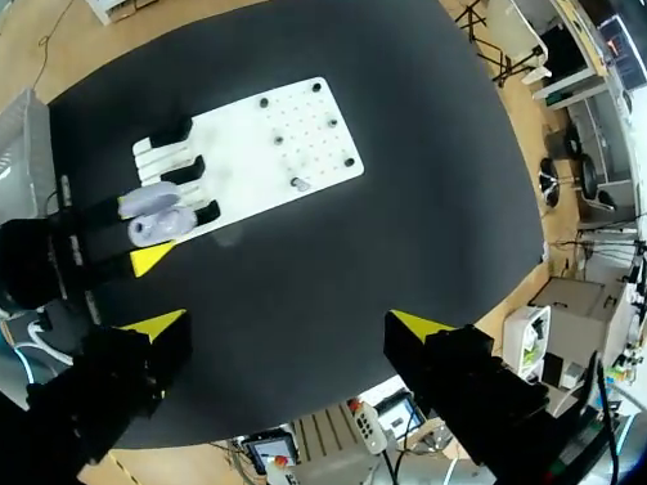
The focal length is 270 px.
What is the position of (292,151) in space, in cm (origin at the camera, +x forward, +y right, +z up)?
(34.5, -4.0, 12.1)

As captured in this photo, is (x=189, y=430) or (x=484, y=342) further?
(x=189, y=430)

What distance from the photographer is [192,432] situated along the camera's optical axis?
34.3 centimetres

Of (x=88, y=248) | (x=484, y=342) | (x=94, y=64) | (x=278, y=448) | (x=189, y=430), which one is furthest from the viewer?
(x=94, y=64)

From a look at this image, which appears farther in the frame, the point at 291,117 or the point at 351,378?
the point at 351,378

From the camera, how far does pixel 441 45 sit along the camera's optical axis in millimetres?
395

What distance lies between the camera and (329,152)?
0.356 m

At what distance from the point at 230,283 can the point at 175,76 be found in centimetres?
31.9

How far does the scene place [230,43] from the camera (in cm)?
31.8

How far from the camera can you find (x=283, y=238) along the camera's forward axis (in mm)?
356

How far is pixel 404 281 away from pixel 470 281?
0.138 m

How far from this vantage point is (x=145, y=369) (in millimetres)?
63

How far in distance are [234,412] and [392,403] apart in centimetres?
72.7

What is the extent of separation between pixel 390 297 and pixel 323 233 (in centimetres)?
14.1

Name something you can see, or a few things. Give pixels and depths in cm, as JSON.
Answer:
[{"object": "dark tabletop", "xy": [418, 178], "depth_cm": 39.2}]

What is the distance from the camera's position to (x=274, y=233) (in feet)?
1.159

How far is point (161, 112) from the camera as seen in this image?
0.307 metres

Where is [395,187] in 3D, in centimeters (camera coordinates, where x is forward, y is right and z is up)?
(38.4, 10.6, 7.9)
